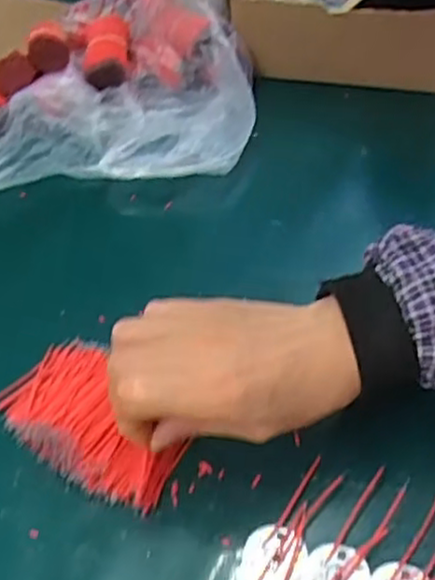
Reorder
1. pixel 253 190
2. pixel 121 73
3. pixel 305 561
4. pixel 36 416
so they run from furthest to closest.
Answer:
1. pixel 121 73
2. pixel 253 190
3. pixel 36 416
4. pixel 305 561

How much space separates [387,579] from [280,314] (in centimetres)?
13.9

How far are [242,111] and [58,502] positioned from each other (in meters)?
0.373

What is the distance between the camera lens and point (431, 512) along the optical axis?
0.363 meters

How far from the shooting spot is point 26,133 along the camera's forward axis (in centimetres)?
60.8

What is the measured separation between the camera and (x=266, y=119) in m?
0.637

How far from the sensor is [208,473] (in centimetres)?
39.1

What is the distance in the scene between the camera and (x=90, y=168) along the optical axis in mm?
589

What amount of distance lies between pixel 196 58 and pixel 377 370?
0.371 meters

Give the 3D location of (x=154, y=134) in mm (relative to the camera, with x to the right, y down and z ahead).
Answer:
(-54, -135, 630)

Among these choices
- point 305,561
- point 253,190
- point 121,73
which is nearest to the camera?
point 305,561

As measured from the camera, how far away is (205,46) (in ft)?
2.082

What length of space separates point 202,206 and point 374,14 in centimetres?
22.3

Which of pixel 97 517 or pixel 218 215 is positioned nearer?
pixel 97 517

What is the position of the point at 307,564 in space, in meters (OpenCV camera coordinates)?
(0.044, 0.133, 0.351)

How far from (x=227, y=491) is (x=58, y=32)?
0.449 meters

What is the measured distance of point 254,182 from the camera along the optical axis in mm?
574

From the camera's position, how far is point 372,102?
65.2 centimetres

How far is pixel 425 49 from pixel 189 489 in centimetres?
44.5

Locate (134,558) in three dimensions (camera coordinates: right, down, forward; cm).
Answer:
(-4.1, 13.3, 36.2)

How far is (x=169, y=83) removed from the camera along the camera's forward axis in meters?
0.671

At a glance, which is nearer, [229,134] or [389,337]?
[389,337]

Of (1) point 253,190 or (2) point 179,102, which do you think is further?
(2) point 179,102
